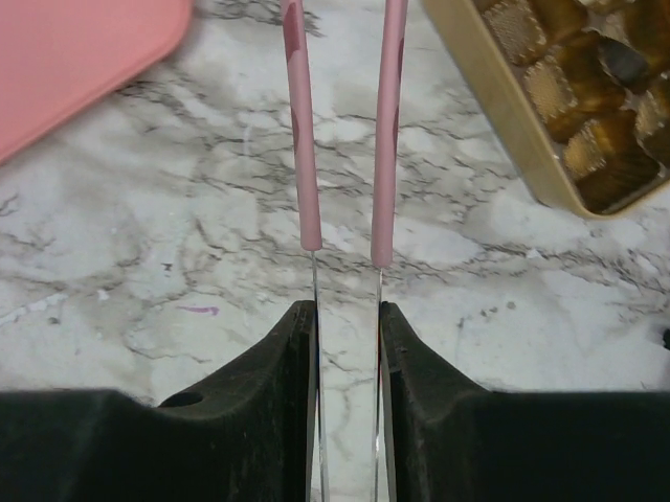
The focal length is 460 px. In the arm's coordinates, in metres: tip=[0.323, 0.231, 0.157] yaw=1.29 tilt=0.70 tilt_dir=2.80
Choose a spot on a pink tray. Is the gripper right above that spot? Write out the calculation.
Pink tray: pixel (22, 58)
Going straight down, the gripper lands at: (347, 243)
Offset right in the picture ≈ -0.182 m
Offset up in the picture ≈ 0.111 m
Picture right, in the arm's axes = (cos(yaw), sin(yaw)) = (cos(1.29), sin(1.29)) = (0.277, 0.961)
Picture up, in the arm's axes = (-sin(yaw), cos(yaw)) = (-0.961, 0.277)
Move = offset right × picture right + offset up × picture up = -0.182 × (0.277, 0.961) + 0.111 × (-0.961, 0.277) = (-0.157, -0.144) m
Target = tip + move = (0.323, 0.231) + (-0.157, -0.144) = (0.166, 0.087) m
Distance to move = √((-0.157)² + (-0.144)²) = 0.213 m
Lined up (within 0.02 m)? 0.213 ≥ 0.02, so no
